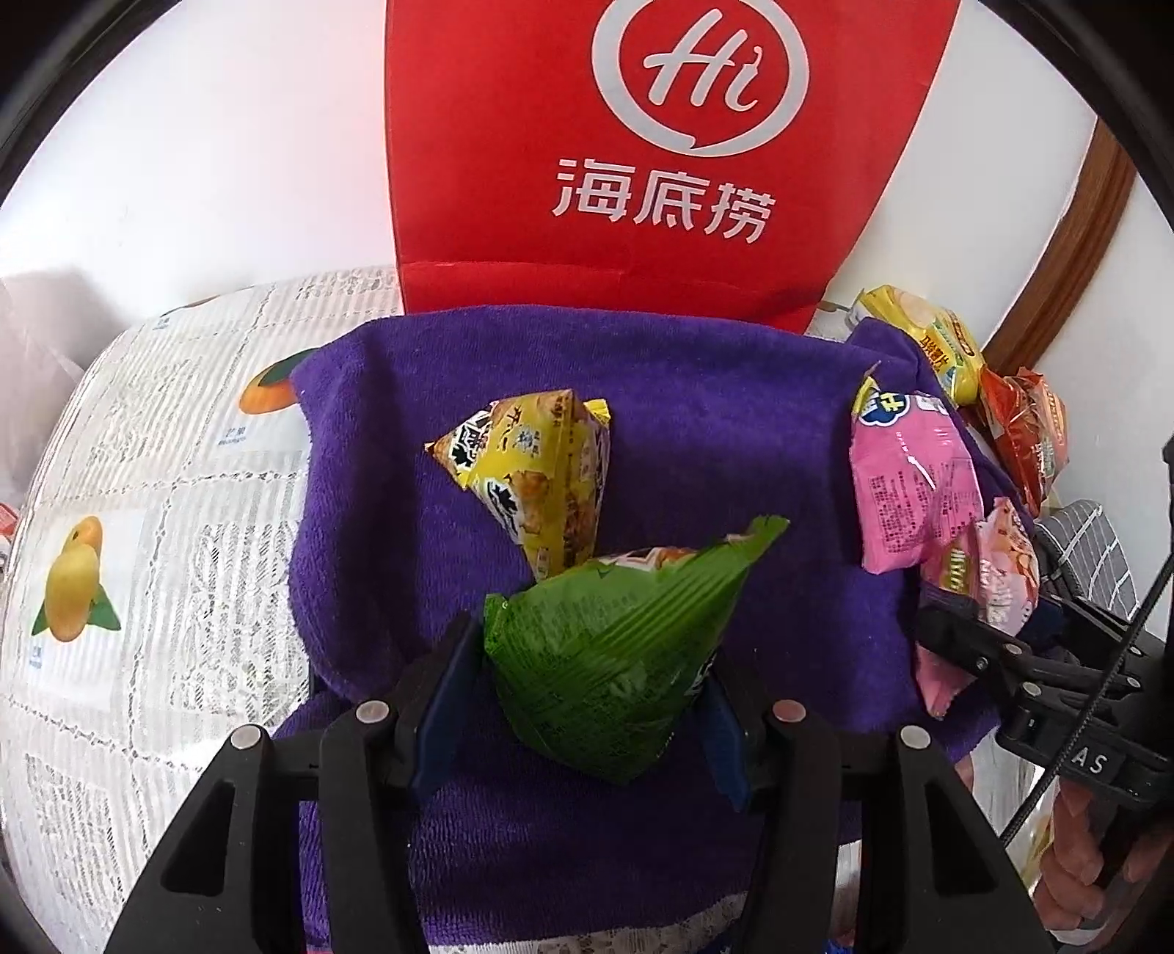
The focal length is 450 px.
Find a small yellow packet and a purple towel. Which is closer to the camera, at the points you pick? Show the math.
Small yellow packet: pixel (532, 455), depth ≈ 11.0 cm
Purple towel: pixel (731, 422), depth ≈ 20.0 cm
Comparison: 11.0 < 20.0
Closer: small yellow packet
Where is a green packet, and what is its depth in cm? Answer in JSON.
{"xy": [605, 650], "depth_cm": 8.1}
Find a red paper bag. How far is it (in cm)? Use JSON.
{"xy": [674, 157], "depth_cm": 13.2}
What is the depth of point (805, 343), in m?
0.20
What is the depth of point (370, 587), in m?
0.12
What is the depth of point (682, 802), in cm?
11.3
